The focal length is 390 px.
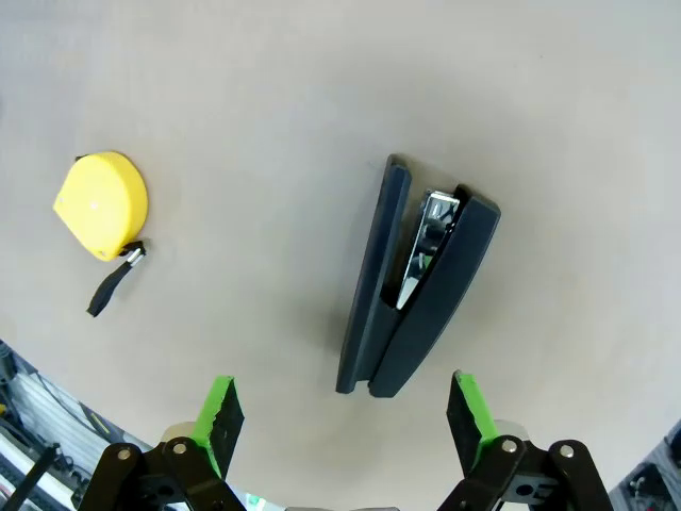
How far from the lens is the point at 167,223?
0.209 metres

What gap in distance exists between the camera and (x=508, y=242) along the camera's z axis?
0.185m

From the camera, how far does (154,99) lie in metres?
0.184

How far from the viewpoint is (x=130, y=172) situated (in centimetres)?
19.1

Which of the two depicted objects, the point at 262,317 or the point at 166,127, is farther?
the point at 262,317

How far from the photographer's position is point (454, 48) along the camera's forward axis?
0.156m

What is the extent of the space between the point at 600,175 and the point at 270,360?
0.716 ft

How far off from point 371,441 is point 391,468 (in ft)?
0.111

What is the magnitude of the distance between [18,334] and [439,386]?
1.249 feet

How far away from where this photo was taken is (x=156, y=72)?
17.8 centimetres

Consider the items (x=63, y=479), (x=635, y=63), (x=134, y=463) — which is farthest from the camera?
(x=63, y=479)

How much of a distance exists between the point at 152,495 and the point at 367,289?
0.121m

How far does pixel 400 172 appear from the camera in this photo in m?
0.152

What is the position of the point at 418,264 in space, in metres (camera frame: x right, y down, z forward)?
(0.036, 0.000, 0.175)

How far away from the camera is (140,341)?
0.245m

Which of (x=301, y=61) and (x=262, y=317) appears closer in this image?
(x=301, y=61)

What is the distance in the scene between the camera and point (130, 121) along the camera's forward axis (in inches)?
7.47

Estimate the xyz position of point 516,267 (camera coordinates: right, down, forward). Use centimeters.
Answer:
(9.3, 0.1, 18.9)

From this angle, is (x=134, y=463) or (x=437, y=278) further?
(x=437, y=278)

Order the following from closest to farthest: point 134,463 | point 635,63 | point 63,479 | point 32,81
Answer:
1. point 134,463
2. point 635,63
3. point 32,81
4. point 63,479

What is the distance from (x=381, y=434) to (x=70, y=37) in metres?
0.339

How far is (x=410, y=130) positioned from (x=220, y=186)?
0.336 feet

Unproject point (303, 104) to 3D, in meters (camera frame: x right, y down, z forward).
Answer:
(-0.018, -0.078, 0.176)
